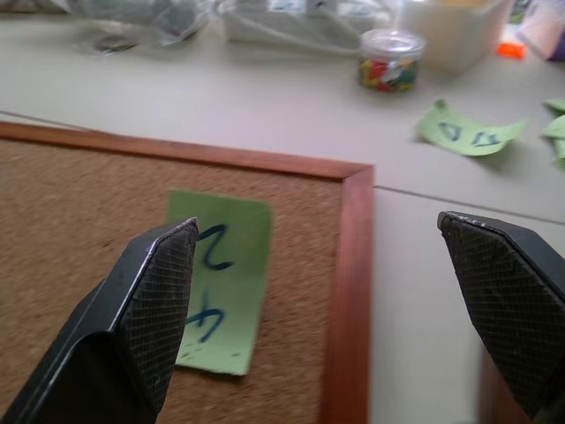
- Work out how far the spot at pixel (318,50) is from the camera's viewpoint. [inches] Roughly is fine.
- 15 in
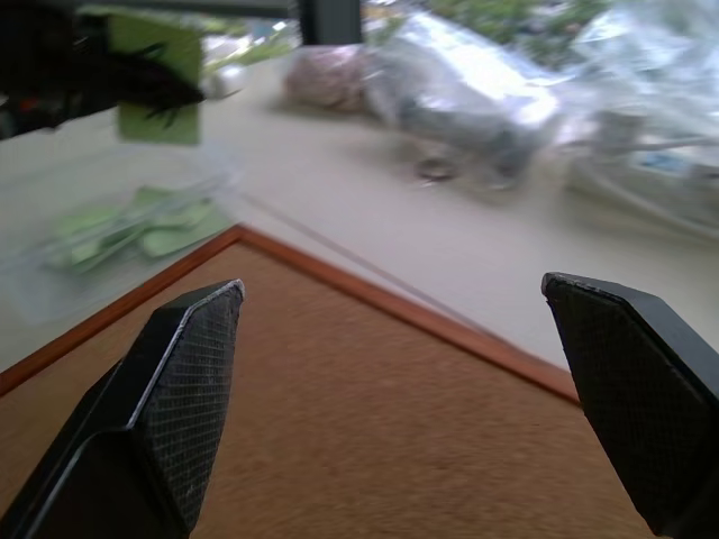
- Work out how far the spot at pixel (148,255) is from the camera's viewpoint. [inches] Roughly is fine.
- 14 in
